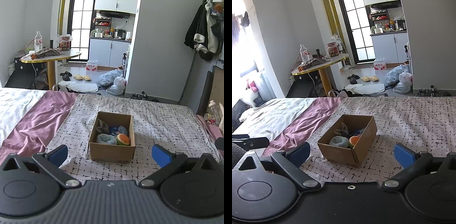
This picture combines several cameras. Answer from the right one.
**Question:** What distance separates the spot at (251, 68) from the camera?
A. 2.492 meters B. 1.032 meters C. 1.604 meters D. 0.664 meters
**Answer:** A

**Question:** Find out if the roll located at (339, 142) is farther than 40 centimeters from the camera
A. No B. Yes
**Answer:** B

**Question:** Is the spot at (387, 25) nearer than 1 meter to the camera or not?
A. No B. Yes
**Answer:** A

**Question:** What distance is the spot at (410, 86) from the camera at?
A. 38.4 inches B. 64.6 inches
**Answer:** B

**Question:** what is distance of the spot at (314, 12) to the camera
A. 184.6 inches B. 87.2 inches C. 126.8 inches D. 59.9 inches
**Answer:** D

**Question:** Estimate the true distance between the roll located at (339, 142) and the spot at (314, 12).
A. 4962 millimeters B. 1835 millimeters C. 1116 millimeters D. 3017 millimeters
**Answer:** B

